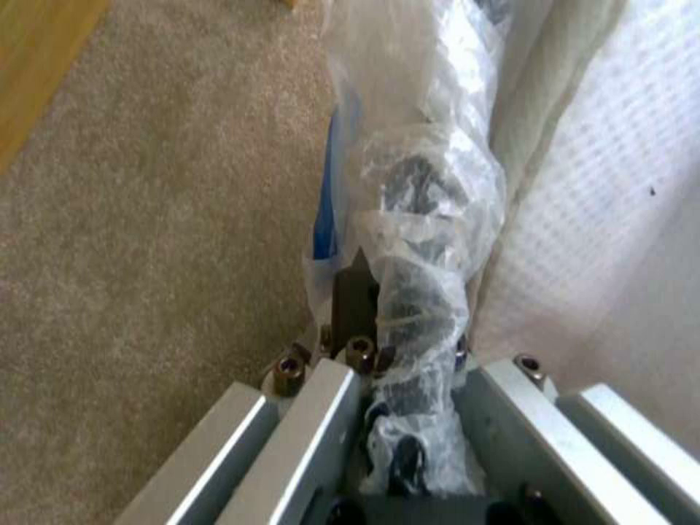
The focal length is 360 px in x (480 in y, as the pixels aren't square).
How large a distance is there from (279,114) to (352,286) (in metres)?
0.306

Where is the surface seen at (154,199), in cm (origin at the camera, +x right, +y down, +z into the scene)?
(-18.9, -4.8, 34.6)

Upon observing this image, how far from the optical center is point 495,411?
0.288 feet

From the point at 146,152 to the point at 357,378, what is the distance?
0.341 metres

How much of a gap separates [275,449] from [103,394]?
31.8 cm

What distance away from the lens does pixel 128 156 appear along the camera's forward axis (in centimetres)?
34.5

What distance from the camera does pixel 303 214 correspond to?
15.00 inches

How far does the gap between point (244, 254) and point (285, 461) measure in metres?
0.305

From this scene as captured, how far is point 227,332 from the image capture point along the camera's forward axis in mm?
345

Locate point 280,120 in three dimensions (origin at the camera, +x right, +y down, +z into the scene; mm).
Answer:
(-74, -118, 389)

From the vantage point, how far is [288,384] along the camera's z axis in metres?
0.097

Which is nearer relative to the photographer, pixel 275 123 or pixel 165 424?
pixel 165 424

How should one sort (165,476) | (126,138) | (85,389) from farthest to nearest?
(126,138) → (85,389) → (165,476)

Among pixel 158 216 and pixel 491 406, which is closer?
pixel 491 406

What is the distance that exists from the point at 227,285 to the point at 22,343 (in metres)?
0.173

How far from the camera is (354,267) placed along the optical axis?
0.419 ft

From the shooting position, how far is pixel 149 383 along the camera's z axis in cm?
32.3

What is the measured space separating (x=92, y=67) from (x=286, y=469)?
40.8 cm

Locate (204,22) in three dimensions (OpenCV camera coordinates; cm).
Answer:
(-15.6, -19.7, 38.3)

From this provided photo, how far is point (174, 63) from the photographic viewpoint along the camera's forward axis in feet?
1.210

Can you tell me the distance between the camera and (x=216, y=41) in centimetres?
38.4

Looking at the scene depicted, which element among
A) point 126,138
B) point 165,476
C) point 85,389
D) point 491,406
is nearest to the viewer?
point 165,476
